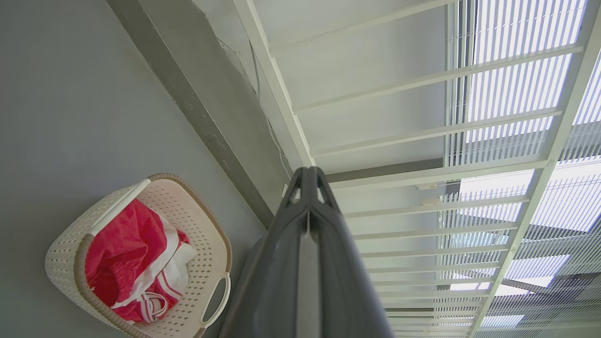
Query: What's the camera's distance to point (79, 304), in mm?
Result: 311 millimeters.
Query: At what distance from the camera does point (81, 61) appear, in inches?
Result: 16.0 inches.
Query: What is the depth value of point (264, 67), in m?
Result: 0.654 meters.
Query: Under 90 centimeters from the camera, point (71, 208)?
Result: Yes.
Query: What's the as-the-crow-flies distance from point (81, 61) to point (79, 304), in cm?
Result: 41.6 centimeters.
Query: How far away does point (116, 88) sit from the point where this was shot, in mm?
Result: 465 millimeters.
